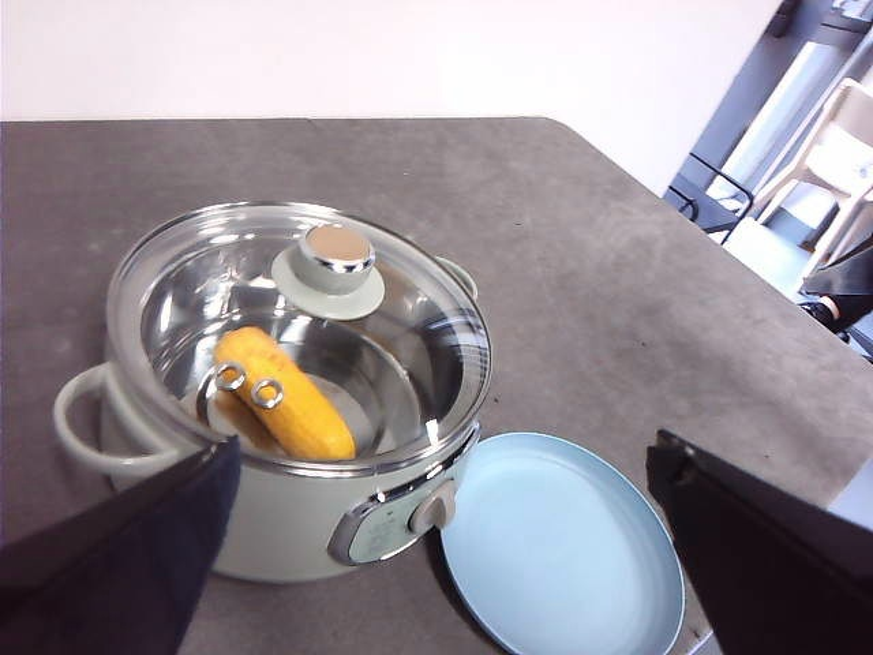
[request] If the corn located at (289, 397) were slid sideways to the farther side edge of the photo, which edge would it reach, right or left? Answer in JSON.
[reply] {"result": "right"}
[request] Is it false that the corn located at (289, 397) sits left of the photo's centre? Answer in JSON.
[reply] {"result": "no"}
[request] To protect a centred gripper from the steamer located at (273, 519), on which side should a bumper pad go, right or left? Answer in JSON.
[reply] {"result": "left"}
